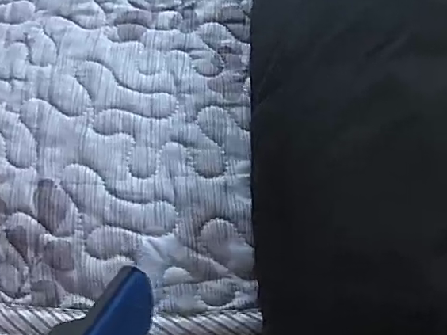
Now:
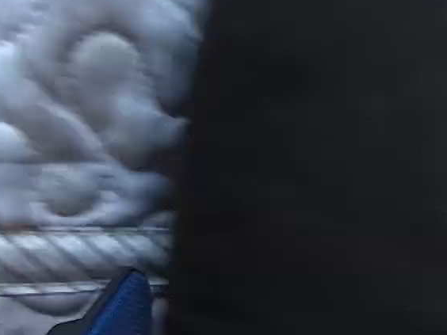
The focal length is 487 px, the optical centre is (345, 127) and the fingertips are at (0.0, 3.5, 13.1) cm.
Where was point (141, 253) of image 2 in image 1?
[259, 319]
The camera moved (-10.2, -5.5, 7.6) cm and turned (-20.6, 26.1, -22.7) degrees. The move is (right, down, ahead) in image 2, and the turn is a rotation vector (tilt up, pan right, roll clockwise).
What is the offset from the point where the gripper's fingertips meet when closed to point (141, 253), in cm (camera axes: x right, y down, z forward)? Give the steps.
Match in image 1: (259, 319)
Lens distortion: noticeable, but triangulation still works here
Without the rotation = (259, 319) rotated by (20.6, -26.1, 22.7) degrees = (-40, 54)
Disparity in y = 54 - 253 = -199 px
Pixels from centre = 54 - 127 = -73 px
Depth = (focal length * move down - pixels from centre * move ahead) / disparity = (487 * (-5.5) - (-73) * 7.6) / (-199) = (-2678.5 - (-554.8)) / (-199) = -2123.7 / (-199) = 10.7 cm
Right of the camera ≈ -4.9 cm
Down from the camera ≈ 3.0 cm
From the fingertips = (right, down, depth) - fingertips = (-4.9, 3.0, 10.7) - (0.0, 3.5, 13.1) = (-4.9, -0.5, -2.4) cm
Between the fingers? maybe
